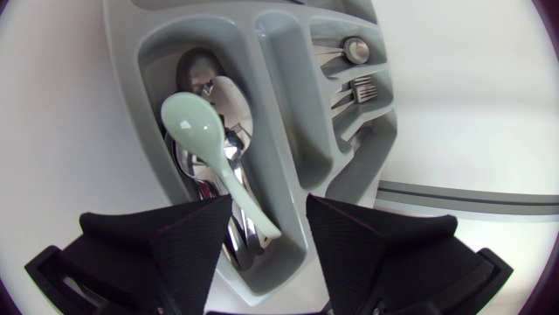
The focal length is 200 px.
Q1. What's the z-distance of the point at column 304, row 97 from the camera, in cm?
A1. 13.6

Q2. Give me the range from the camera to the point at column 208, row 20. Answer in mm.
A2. 81

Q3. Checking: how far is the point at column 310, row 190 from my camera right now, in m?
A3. 0.140

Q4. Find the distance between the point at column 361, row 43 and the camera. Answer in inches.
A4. 9.9

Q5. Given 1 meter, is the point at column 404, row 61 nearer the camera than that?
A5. yep

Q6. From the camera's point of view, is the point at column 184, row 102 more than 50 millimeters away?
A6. yep

